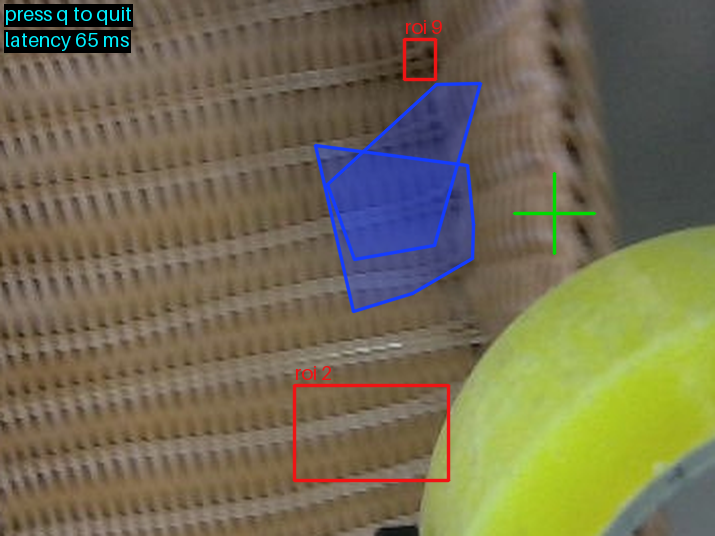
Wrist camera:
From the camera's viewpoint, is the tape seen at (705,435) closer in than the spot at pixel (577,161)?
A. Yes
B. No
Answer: A. Yes
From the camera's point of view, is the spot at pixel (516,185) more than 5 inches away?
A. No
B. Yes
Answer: B. Yes
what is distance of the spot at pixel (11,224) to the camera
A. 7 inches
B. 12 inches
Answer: B. 12 inches
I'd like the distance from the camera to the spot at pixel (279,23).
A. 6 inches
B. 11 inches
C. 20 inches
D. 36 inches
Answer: B. 11 inches
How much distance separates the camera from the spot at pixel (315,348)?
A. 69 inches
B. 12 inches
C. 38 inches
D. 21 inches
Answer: B. 12 inches
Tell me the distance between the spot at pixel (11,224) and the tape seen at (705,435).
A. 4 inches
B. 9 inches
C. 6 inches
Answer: B. 9 inches
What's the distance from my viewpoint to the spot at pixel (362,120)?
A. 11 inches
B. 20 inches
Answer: A. 11 inches
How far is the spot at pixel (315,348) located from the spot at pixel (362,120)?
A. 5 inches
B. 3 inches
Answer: B. 3 inches
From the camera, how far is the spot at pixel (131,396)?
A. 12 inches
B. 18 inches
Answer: A. 12 inches
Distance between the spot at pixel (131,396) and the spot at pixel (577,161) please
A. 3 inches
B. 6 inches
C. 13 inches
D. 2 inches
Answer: B. 6 inches
